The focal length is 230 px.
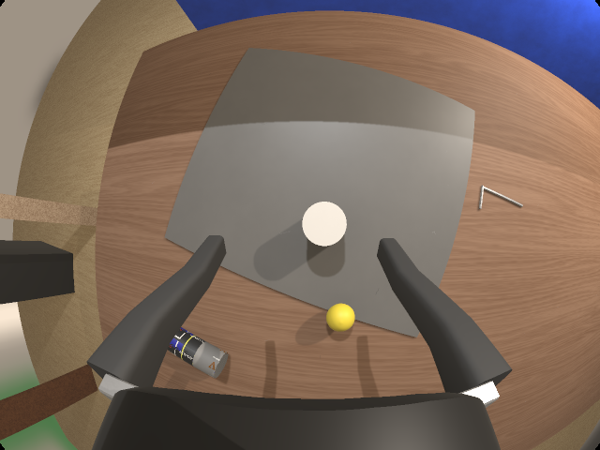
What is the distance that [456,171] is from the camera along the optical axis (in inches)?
7.66

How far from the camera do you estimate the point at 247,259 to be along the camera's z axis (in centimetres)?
21.8

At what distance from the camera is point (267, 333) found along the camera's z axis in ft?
0.703

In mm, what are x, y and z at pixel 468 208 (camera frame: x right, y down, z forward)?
(173, -17, 193)

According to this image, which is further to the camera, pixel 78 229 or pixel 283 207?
pixel 78 229

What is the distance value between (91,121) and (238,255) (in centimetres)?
202.8

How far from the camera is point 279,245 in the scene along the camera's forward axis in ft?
0.705

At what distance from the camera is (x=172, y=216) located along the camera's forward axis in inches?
9.20

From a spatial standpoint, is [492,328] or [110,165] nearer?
[492,328]

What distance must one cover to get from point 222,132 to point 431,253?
0.250 m

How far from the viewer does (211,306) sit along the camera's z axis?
224 mm

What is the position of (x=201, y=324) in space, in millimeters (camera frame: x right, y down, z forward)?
(-110, 111, 225)

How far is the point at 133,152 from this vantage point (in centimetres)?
25.3

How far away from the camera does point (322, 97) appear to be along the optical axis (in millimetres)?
217

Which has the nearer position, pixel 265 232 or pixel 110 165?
pixel 265 232

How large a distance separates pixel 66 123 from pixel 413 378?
288.1cm

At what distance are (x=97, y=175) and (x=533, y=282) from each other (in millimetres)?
1916
